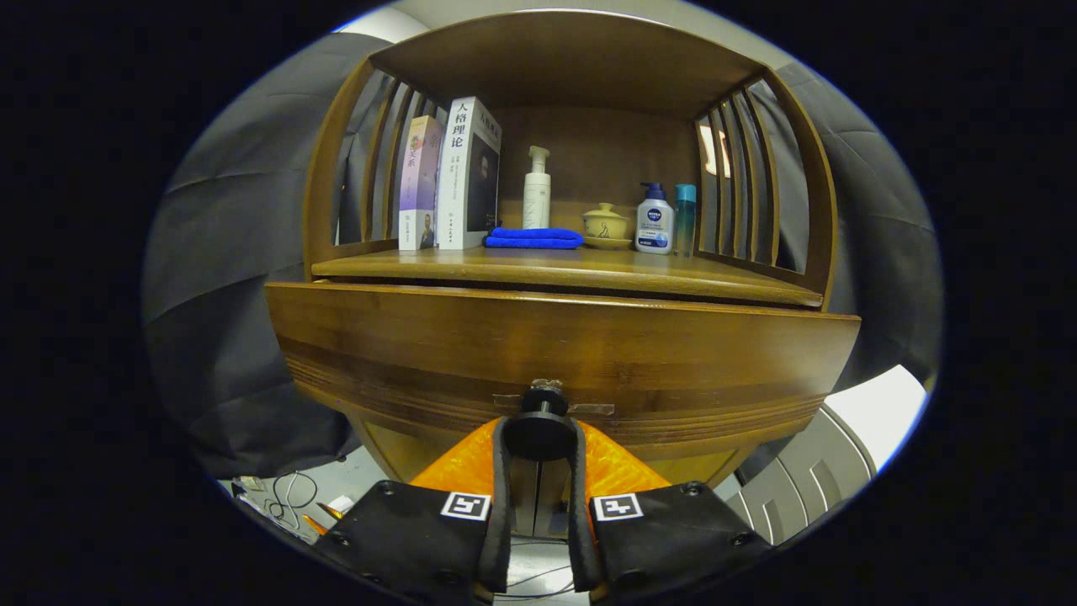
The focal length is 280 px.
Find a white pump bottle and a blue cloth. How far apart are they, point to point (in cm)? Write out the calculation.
White pump bottle: at (536, 179), depth ~ 39.2 cm
Blue cloth: at (506, 238), depth ~ 36.5 cm
Gap across the image ~ 13.3 cm
Depth gap = 39.2 - 36.5 = 2.7 cm
Straight-line distance = sqrt(gap across the image**2 + depth gap**2) = sqrt(13.3**2 + 2.7**2) = 13.6 cm
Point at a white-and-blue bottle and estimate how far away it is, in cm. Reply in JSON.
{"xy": [656, 211], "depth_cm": 39.1}
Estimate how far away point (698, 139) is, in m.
0.384
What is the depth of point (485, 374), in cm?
15.3
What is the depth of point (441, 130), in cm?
30.8
